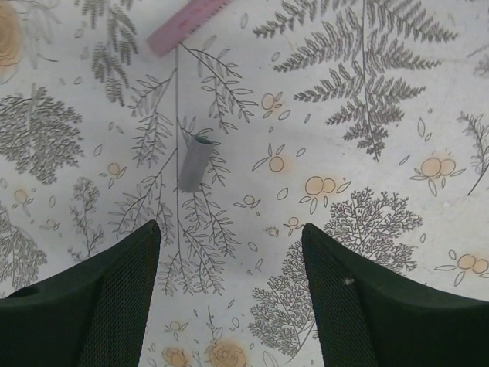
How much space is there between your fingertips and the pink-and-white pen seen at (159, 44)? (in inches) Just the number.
3.8
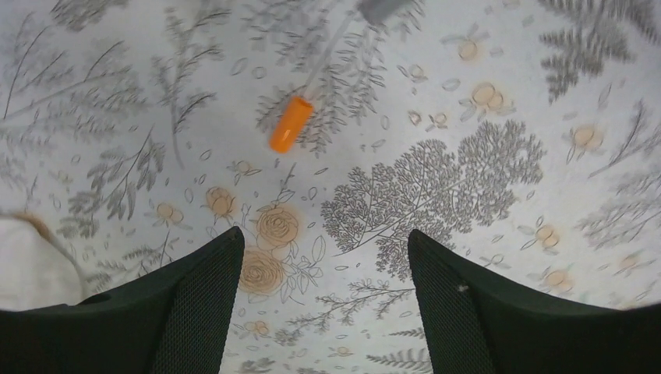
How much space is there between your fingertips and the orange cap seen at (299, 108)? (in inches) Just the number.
2.7
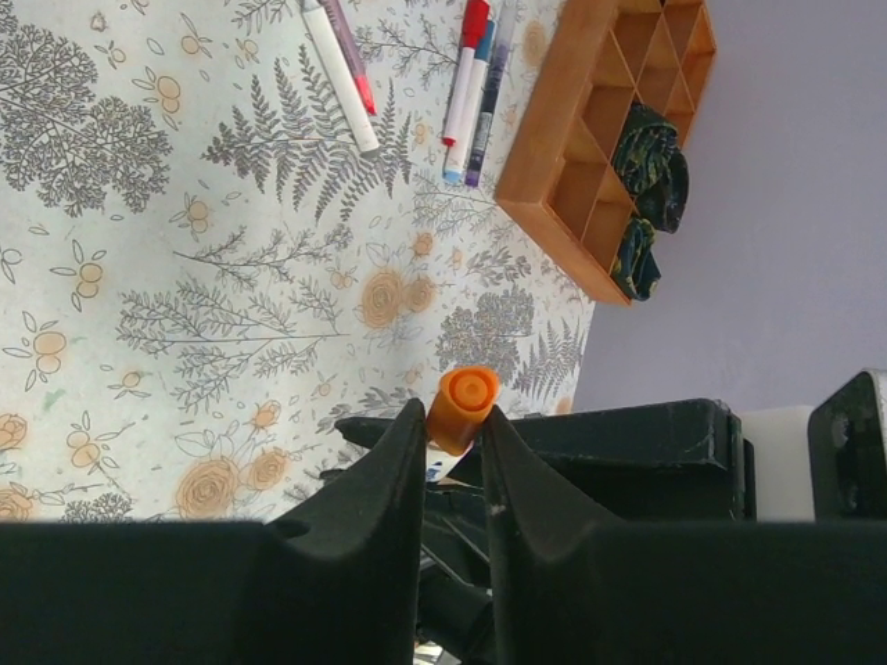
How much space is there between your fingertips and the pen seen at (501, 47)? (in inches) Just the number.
16.1
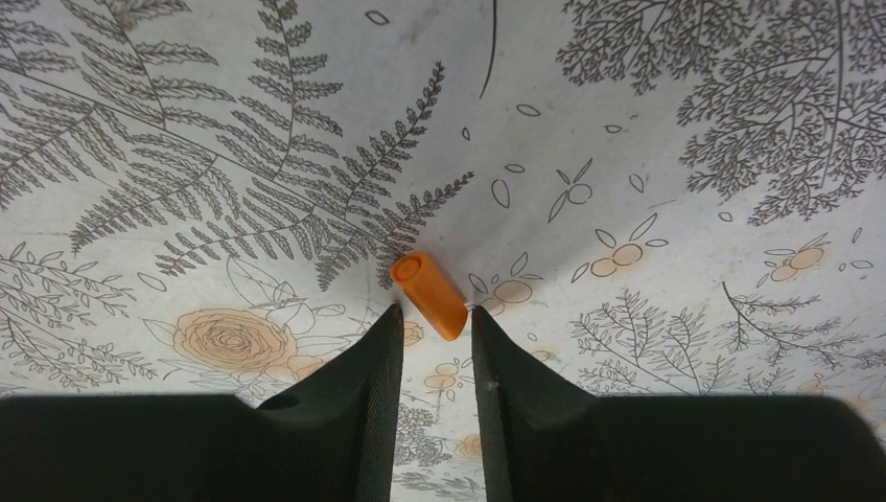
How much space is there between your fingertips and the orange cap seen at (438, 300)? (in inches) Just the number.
0.5
